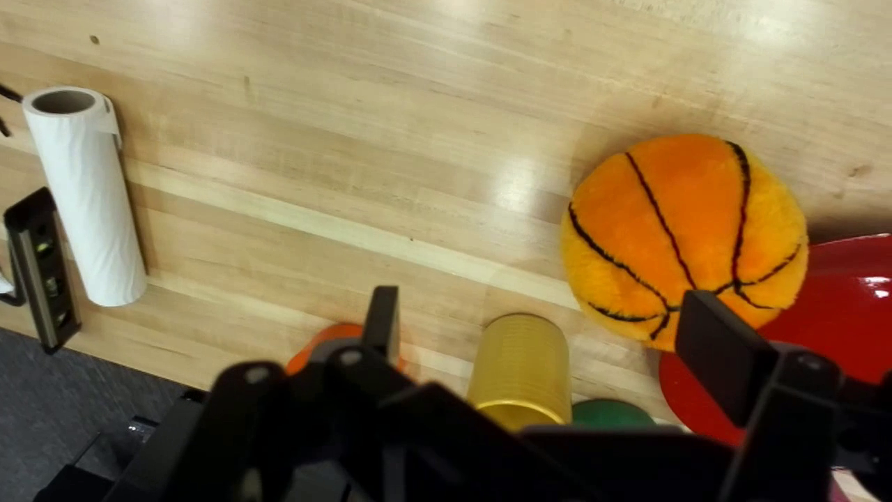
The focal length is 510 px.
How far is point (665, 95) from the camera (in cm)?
32.6
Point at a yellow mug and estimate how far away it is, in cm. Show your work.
Position in the image: (518, 388)
Endpoints: (472, 374), (568, 369)
Span in the image = sqrt((568 - 472)**2 + (374 - 369)**2) = 96 px
True span ~ 8.0 cm
Depth = focal length * true span / span in the image = 510 * 8.0 / 96 = 42.5 cm
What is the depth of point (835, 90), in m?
0.304
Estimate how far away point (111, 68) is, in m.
0.403
